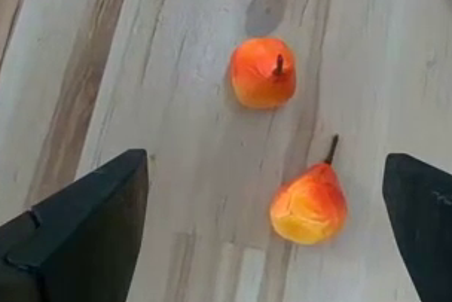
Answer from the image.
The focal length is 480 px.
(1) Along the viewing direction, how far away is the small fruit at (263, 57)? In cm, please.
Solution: The camera is 19.8 centimetres from the small fruit at (263, 57).
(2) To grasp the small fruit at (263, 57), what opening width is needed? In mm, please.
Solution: Probably around 27 millimetres.
